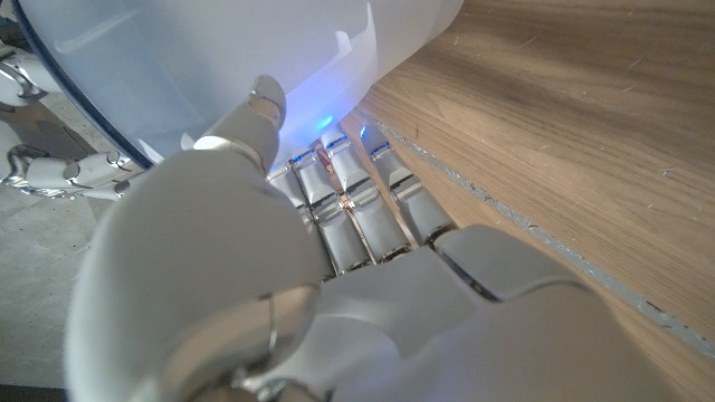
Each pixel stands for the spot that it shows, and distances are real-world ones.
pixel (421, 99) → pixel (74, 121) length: 98.5 cm
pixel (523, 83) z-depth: 22.5 cm
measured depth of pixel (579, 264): 27.3 cm
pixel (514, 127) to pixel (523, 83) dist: 4.2 cm
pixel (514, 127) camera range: 25.4 cm
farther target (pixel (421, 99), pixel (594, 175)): pixel (421, 99)
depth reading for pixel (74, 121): 72.8 cm
